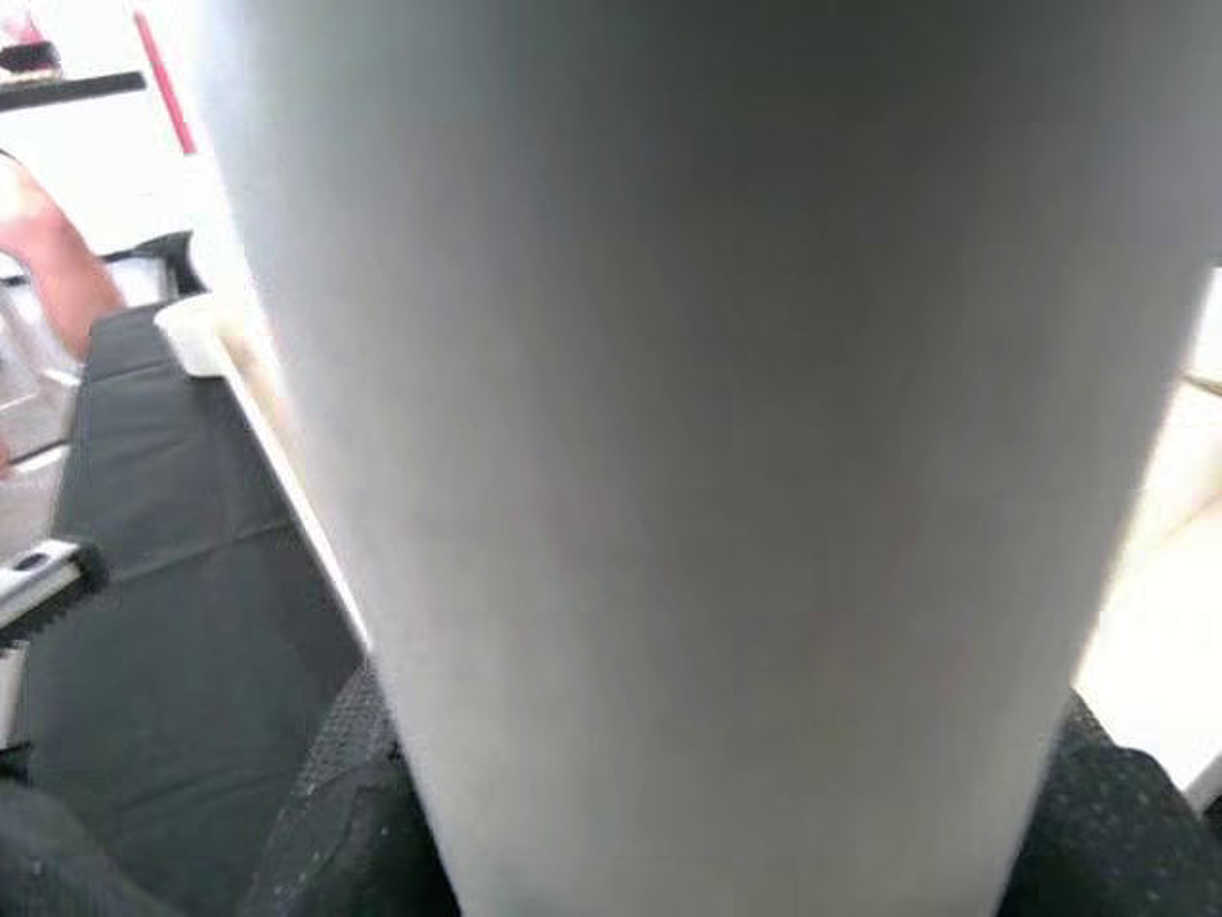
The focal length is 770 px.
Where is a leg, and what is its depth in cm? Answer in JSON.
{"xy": [707, 440], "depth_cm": 4.4}
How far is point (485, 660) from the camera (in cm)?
5.4
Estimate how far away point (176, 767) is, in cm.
28.8
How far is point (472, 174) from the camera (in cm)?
4.1
